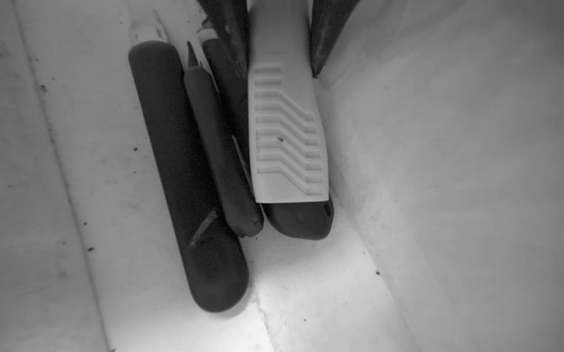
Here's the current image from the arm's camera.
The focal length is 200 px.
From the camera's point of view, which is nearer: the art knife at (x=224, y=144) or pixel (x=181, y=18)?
Looking at the art knife at (x=224, y=144) and pixel (x=181, y=18), the camera sits closer to the art knife at (x=224, y=144).
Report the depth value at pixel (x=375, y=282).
The distance between the lens and pixel (x=375, y=282) is 12.0 centimetres.
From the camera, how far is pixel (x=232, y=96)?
Measured from the camera, pixel (x=232, y=96) is 11.2 centimetres away.
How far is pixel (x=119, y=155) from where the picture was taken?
From the viewpoint of this photo, pixel (x=119, y=155) is 12.7 centimetres away.
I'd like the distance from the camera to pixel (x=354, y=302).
The distance between the lens and pixel (x=354, y=302) is 11.9 centimetres.
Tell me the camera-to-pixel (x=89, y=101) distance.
Seen from the camera, pixel (x=89, y=101) lies at a depth of 13.0 centimetres.
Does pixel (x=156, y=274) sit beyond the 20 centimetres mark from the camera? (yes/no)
no
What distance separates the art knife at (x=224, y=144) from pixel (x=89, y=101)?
The distance of the art knife at (x=224, y=144) from pixel (x=89, y=101) is about 10.3 centimetres.
